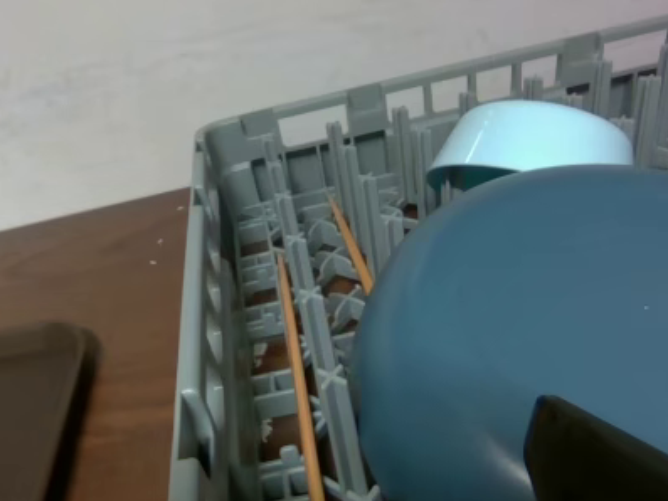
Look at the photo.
> does the point at [503, 375] sit closer to the lens than the point at [278, 84] does
Reply YES or NO.
YES
> What distance separates the plate at [574, 350] from the camera?
0.181 m
> I want to know how far the plate at [574, 350] is from the point at [212, 444].
0.127 m
> How far away from the viewer does the point at [216, 442] sit?
0.205 m
> I want to know how far the point at [593, 461] is from the camera.
0.084 m
> The point at [212, 444] is how far from the camera?
0.201 m
> Am I right that the point at [241, 128] is closer to the camera than the point at [17, 406], or not? Reply YES or NO.
NO
> Roughly how far is the point at [503, 375] from the point at [216, 442] in the actual scene?
0.106 m
